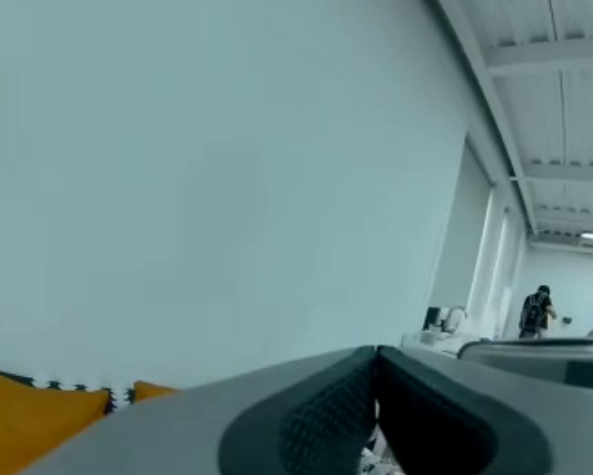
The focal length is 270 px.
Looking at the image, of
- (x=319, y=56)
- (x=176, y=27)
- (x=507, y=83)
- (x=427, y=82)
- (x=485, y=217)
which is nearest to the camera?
(x=176, y=27)

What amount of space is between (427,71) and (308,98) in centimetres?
95.0

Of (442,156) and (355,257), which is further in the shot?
(442,156)

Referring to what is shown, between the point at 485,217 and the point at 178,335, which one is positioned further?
the point at 485,217

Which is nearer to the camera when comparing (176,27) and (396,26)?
(176,27)

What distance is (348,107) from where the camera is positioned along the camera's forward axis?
1.008 m

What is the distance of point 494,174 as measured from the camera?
2.521m

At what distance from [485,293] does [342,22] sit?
10.835 ft

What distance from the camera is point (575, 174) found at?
198.8 centimetres

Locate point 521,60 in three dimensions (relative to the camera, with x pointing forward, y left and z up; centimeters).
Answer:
(117.1, -141.6, 119.1)

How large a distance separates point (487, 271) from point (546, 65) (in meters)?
2.498

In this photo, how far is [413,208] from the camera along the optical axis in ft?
4.539

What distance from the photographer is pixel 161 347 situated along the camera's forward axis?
0.747m

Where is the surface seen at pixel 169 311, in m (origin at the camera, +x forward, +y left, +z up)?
(0.753, 0.353, -0.202)

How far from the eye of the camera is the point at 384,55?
1.073 meters

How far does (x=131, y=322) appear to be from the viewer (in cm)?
69.4

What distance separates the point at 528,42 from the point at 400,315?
6.697 feet

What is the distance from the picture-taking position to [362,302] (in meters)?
1.232

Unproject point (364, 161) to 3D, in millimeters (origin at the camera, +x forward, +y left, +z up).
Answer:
(1110, -280, 326)

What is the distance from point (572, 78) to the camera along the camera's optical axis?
114.2cm

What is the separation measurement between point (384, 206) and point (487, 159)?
1.987 m

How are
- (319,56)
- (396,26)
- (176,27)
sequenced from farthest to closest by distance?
(396,26) > (319,56) > (176,27)

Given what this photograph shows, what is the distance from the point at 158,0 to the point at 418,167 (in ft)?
4.415
